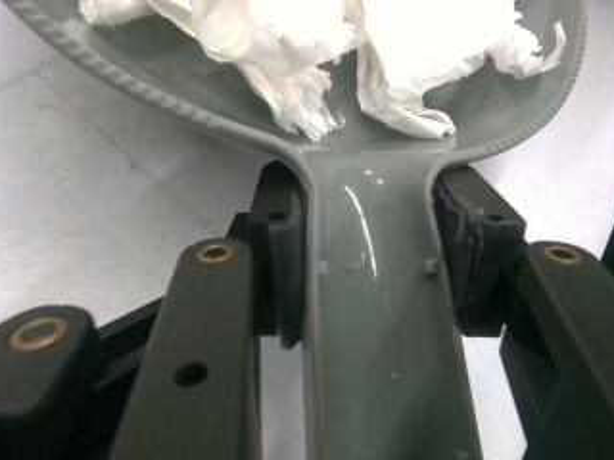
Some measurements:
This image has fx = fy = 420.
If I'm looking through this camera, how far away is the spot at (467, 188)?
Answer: Measured from the camera, the spot at (467, 188) is 0.086 m away.
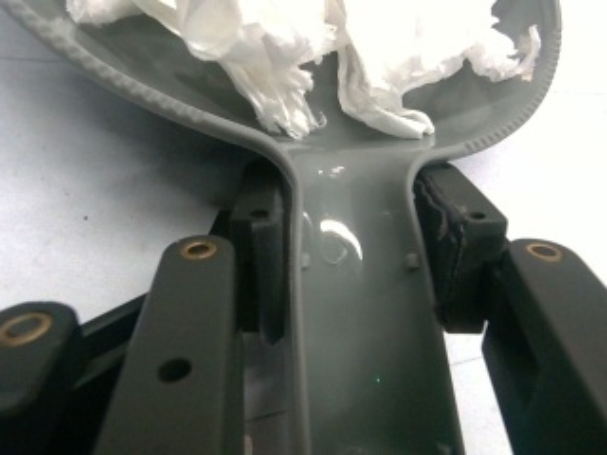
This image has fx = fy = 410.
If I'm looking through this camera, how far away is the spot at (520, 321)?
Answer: Measured from the camera, the spot at (520, 321) is 0.064 m away.
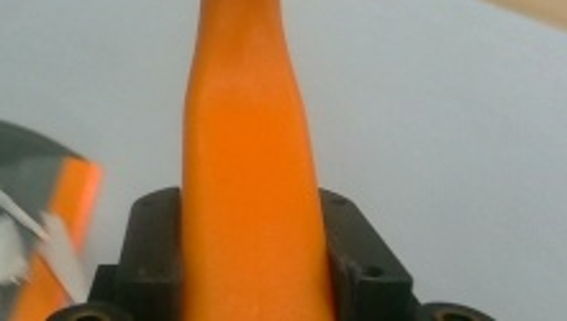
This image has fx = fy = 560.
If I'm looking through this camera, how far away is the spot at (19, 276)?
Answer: Measured from the camera, the spot at (19, 276) is 0.206 m away.
